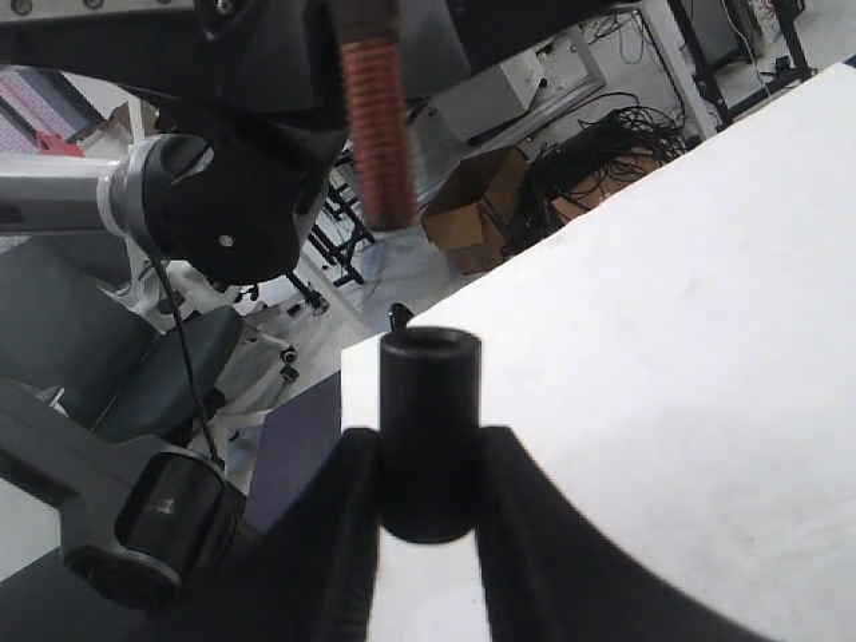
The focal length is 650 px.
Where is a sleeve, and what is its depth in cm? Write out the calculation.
Pixel: (430, 380)
Edges: (430, 327), (430, 543)
Size in pixels = 543 - 327 = 216 px
Real size ~ 3.6 cm
Distance from the camera = focal length * real size / size in pixels = 650 * 3.6 / 216 = 10.8 cm
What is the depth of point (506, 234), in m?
2.084
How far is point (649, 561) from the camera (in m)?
0.382
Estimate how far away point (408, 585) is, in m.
0.474
